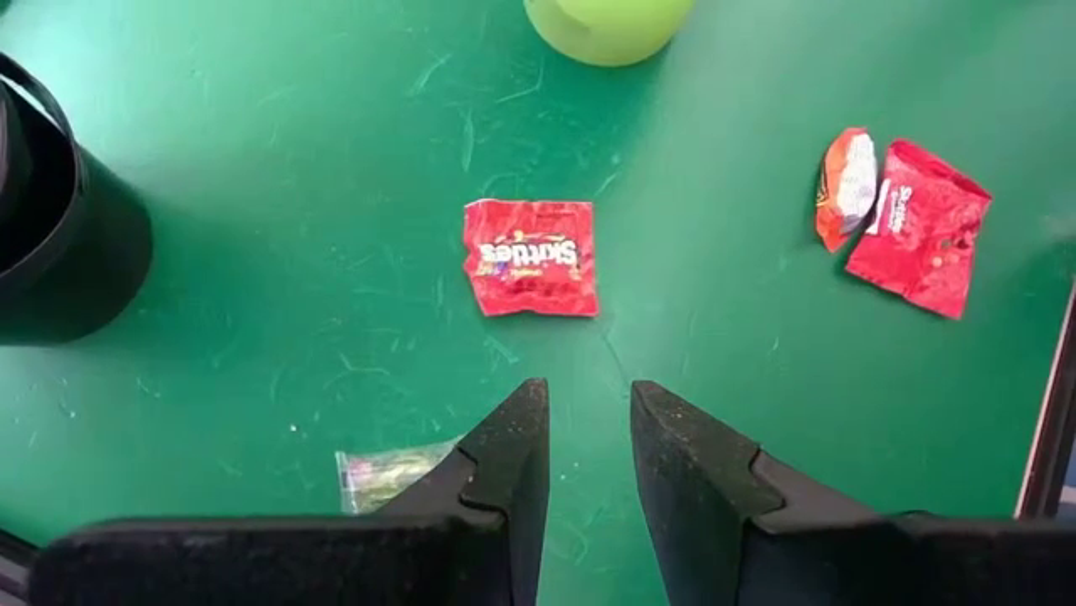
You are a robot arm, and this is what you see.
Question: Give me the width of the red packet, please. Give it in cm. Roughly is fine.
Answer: 8 centimetres

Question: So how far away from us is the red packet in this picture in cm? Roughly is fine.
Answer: 32 centimetres

